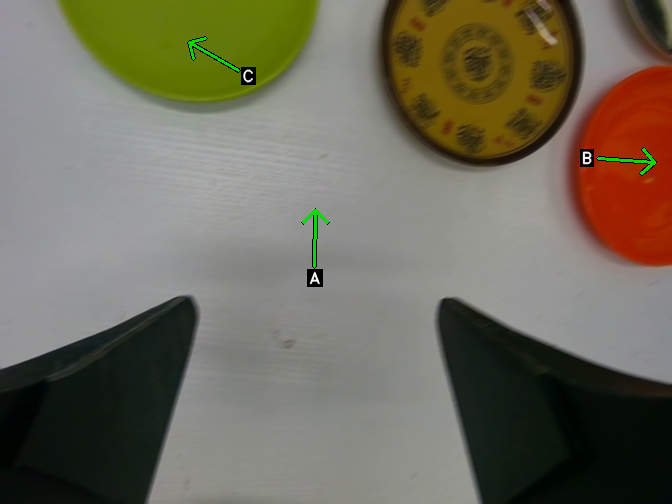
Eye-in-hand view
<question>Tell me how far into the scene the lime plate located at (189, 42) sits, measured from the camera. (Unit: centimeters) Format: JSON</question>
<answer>{"estimate_cm": 25.2}</answer>
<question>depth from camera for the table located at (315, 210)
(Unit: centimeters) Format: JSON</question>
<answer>{"estimate_cm": 27.8}</answer>
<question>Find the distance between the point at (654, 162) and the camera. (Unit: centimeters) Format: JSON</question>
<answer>{"estimate_cm": 32.2}</answer>
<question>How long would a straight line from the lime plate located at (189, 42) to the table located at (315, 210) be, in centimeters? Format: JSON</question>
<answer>{"estimate_cm": 13.0}</answer>
